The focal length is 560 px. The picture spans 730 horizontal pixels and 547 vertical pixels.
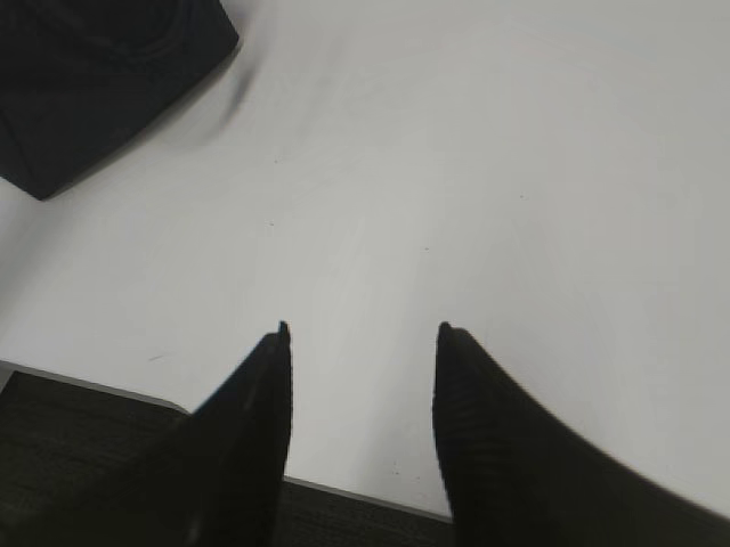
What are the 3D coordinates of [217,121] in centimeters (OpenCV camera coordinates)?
(-12.7, -11.1, 47.6)

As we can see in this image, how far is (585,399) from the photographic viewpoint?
13.31 inches

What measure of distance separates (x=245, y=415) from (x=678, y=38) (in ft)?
1.94

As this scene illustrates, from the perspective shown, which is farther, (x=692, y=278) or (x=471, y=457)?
(x=692, y=278)

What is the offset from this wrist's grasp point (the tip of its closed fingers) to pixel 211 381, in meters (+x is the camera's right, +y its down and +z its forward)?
(-0.095, 0.054, 0.226)

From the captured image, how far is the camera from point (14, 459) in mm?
1057

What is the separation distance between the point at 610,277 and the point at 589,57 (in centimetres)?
24.0

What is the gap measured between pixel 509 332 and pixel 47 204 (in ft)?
1.15

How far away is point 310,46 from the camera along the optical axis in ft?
1.75

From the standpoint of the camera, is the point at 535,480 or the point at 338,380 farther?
the point at 338,380

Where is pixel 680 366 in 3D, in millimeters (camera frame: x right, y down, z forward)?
(193, 71, 349)

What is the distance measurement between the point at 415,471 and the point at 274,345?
237 millimetres

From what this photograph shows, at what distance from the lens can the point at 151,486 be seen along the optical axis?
6.7cm

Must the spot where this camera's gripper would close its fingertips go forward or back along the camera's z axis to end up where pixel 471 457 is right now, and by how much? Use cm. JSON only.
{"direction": "back", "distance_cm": 3.0}

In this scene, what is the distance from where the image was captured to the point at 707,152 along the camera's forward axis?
45.1 cm

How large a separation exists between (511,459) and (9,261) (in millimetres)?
423

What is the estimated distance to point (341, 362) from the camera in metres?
0.35

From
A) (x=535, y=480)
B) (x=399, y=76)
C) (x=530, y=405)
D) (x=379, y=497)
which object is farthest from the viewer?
(x=399, y=76)

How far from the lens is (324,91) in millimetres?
496

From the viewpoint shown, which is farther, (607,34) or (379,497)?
(607,34)

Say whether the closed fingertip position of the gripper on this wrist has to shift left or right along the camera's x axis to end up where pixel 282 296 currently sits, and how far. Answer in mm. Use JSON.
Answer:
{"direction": "left", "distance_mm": 57}

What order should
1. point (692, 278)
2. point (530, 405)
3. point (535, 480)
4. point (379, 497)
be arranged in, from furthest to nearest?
point (692, 278) > point (379, 497) > point (530, 405) > point (535, 480)

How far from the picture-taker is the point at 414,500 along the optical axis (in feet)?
1.01

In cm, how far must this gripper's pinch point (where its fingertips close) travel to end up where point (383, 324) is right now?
24.7

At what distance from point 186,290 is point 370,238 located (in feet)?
0.43

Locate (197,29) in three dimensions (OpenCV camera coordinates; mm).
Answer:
(-137, -181, 456)

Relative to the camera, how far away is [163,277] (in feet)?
1.27
